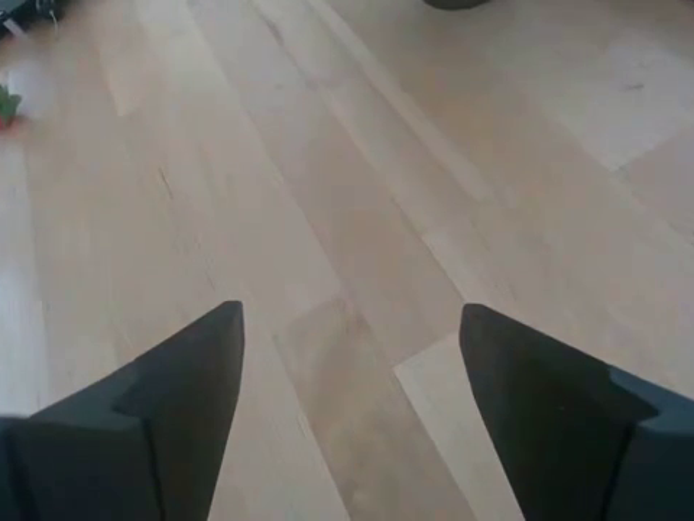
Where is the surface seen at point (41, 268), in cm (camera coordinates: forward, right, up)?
(31.8, -22.0, -0.6)

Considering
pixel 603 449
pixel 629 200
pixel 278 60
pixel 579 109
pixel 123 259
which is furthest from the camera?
pixel 278 60

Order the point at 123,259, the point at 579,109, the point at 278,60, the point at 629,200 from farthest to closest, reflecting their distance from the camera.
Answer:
the point at 278,60
the point at 123,259
the point at 579,109
the point at 629,200

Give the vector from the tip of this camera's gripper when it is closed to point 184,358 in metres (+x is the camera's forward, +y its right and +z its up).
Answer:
(-0.032, -0.029, 0.002)

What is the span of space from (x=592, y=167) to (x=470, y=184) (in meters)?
0.058

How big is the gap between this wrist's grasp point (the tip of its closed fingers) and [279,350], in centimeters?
14.3

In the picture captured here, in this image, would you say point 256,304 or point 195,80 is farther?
point 195,80

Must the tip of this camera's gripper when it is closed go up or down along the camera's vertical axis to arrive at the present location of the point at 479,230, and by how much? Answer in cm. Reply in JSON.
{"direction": "up", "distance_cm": 3.4}

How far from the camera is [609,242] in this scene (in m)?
0.227

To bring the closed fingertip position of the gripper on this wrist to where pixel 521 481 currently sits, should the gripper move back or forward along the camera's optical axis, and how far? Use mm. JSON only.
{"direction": "back", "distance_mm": 24}

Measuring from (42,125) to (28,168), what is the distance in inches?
1.89

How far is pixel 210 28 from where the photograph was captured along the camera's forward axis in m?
0.386

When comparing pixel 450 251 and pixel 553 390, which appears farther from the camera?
pixel 450 251

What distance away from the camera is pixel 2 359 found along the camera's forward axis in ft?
0.956

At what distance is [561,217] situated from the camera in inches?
9.35

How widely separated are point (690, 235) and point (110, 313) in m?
0.310

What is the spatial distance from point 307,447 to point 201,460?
0.472ft

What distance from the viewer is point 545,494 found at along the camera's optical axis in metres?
0.078

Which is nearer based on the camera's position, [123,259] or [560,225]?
[560,225]

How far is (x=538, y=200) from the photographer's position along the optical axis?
9.63 inches

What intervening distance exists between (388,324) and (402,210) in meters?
0.066

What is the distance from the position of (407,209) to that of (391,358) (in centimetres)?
8.3

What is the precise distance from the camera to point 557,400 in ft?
0.242

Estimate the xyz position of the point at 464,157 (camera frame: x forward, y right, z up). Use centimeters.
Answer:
(26.7, 6.5, 5.7)

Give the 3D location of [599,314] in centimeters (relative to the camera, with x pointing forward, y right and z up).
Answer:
(21.5, 11.0, -2.4)

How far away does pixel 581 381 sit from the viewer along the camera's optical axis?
0.072m

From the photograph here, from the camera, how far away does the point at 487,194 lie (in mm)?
253
